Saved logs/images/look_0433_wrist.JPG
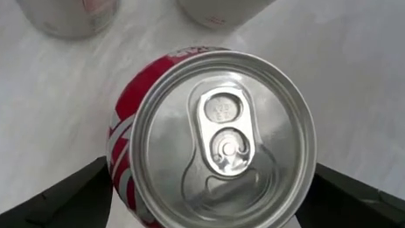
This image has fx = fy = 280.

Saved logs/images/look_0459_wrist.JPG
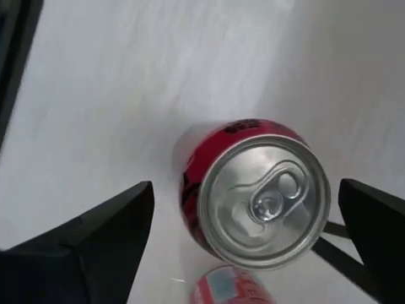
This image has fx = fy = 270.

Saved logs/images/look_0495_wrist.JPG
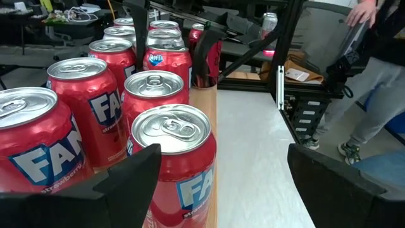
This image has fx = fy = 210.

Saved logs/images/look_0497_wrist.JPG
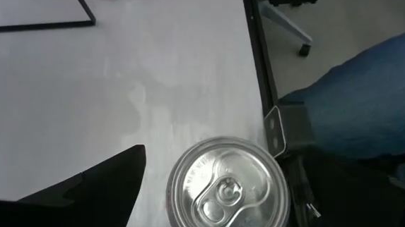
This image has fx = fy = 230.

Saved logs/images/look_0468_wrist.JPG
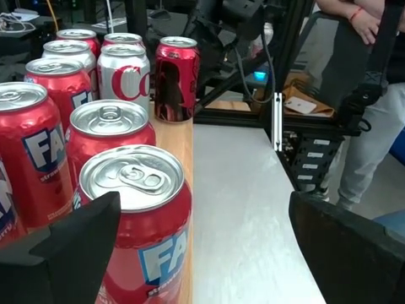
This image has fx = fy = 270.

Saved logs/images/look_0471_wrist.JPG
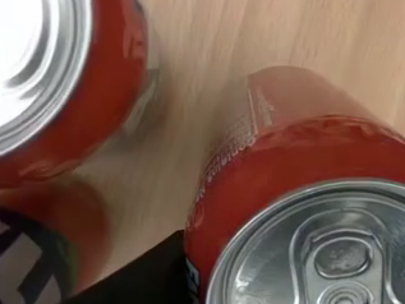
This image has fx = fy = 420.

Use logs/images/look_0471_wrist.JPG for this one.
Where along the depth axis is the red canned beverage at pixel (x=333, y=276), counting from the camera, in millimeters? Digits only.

77

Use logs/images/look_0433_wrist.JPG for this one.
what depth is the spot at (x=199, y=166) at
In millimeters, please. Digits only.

79

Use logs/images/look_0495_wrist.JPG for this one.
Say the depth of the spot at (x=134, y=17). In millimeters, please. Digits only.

243

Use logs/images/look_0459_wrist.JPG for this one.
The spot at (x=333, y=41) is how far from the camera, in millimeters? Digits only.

240

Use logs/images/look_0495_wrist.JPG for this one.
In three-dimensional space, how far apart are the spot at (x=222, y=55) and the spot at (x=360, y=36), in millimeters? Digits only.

551

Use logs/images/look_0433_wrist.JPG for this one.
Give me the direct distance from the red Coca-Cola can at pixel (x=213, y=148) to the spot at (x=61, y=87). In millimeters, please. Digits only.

144

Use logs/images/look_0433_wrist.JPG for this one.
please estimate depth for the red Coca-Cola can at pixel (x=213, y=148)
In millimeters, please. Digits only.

79

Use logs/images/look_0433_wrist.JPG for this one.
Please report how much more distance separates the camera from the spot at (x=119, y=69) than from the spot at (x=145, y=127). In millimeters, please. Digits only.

119

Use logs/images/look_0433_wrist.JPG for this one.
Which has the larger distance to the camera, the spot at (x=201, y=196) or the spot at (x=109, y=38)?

spot at (x=109, y=38)

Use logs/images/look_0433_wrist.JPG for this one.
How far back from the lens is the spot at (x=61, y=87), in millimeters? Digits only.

183

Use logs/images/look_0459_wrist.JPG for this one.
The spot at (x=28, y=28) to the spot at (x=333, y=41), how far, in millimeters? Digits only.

242

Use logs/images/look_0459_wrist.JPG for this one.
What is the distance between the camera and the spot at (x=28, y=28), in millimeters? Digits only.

201

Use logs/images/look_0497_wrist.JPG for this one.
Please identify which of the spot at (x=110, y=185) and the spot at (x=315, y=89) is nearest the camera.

spot at (x=110, y=185)

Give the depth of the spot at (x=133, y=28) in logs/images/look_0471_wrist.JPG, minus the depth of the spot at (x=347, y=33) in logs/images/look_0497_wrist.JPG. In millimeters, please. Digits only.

-1332

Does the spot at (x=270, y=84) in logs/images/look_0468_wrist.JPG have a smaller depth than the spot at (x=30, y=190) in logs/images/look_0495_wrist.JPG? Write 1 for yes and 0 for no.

0

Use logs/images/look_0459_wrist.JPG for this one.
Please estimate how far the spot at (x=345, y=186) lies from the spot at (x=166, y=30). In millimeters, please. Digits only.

179

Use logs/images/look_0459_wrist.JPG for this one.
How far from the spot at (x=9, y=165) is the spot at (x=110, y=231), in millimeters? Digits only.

175

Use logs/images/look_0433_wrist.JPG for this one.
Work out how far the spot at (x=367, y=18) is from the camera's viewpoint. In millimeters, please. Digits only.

262

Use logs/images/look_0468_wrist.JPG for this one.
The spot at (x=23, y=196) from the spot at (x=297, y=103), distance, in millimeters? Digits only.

1156

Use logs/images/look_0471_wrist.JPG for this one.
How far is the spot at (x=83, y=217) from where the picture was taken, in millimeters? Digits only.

171

